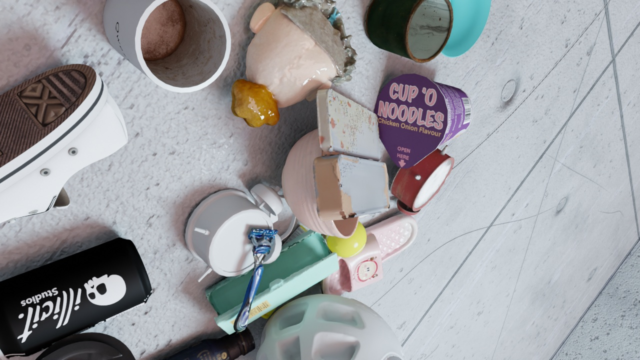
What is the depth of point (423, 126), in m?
0.638
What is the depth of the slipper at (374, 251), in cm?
80.8
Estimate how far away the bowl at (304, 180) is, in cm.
61.4
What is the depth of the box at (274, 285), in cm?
64.3
